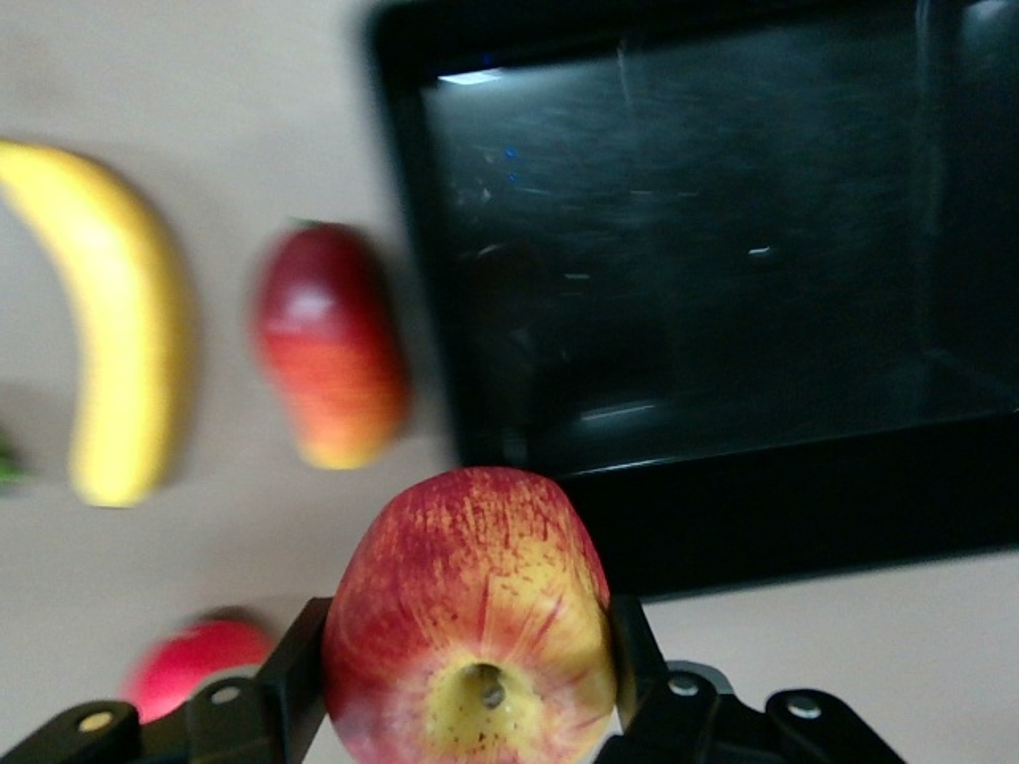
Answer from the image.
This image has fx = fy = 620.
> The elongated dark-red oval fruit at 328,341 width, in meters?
0.061
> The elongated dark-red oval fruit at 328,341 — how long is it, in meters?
0.112
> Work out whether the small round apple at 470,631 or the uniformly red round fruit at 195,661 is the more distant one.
uniformly red round fruit
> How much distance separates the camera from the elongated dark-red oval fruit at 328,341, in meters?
0.265
